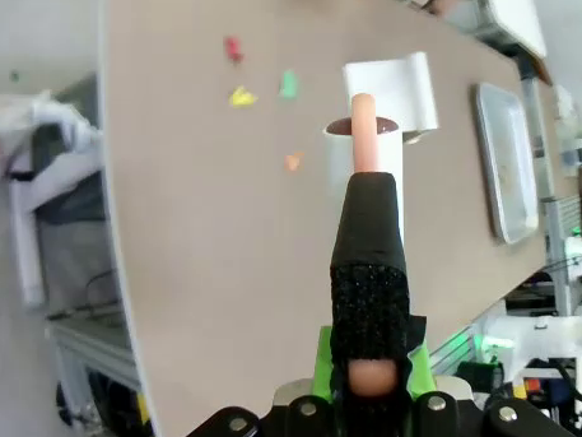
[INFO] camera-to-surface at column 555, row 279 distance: 199 centimetres.
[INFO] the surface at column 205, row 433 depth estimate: 9 centimetres.
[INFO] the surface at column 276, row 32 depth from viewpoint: 52 centimetres.
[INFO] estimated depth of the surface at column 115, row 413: 93 centimetres.
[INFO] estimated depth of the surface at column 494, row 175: 88 centimetres.
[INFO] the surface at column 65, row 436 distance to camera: 101 centimetres.
